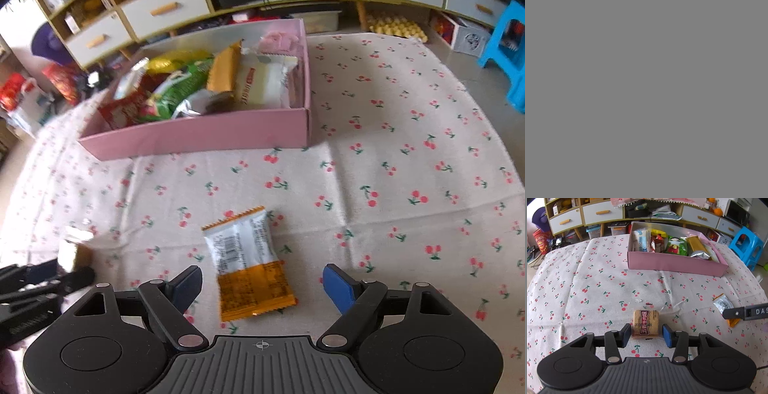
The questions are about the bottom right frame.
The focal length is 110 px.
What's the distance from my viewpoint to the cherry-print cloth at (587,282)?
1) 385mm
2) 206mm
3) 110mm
2)
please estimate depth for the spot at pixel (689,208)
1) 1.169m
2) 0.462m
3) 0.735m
3)
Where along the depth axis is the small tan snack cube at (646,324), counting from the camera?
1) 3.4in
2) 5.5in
2)
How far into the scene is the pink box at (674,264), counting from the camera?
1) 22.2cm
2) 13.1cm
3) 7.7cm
1)
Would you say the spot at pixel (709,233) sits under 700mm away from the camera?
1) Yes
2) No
2)
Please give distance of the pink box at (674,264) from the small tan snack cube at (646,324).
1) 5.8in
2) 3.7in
1)
